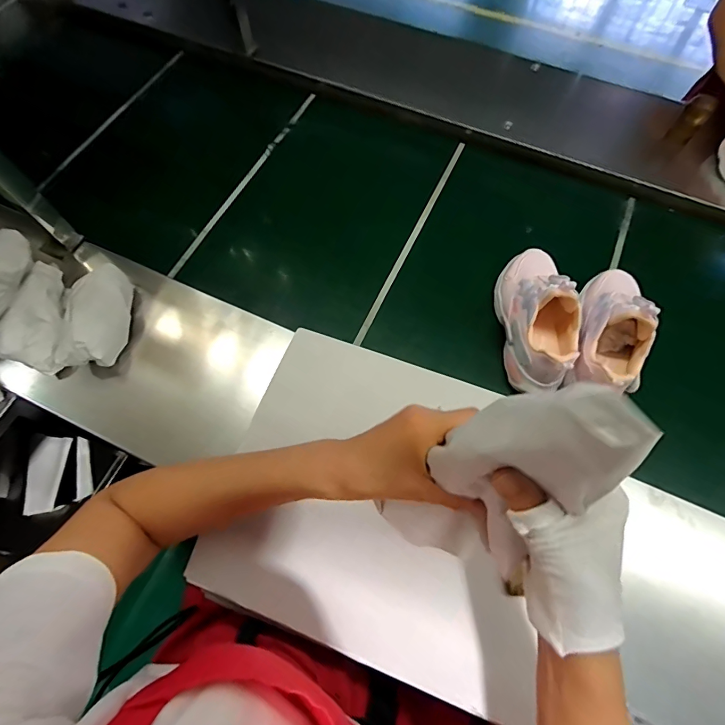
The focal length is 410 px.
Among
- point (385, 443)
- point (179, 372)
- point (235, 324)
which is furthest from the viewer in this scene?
point (235, 324)

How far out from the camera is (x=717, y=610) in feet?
1.494

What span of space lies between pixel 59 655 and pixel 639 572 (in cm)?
56.6

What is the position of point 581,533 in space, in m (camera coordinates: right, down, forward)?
(0.123, 0.096, 0.230)

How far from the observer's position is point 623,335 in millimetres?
539

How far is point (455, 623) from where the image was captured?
38.5cm

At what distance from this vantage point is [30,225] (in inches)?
25.28

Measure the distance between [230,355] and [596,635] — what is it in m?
1.230

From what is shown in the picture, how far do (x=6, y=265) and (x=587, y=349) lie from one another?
0.741m

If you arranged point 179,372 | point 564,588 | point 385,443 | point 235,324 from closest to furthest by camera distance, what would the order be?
1. point 564,588
2. point 385,443
3. point 179,372
4. point 235,324

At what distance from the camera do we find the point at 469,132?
770 millimetres

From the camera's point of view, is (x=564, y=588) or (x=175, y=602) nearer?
(x=564, y=588)

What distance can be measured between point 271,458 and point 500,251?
521 mm

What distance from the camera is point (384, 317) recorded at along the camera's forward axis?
623 mm

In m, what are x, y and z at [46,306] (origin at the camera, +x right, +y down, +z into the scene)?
(-0.405, -0.072, 0.523)

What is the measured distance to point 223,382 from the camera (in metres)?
1.323

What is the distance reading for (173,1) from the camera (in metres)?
0.935

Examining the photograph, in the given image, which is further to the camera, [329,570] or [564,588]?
[329,570]

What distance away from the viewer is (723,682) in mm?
430

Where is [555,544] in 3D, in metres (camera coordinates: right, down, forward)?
(0.107, 0.101, 0.226)

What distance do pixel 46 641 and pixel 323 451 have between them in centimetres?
20.1

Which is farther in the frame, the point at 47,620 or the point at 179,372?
the point at 179,372
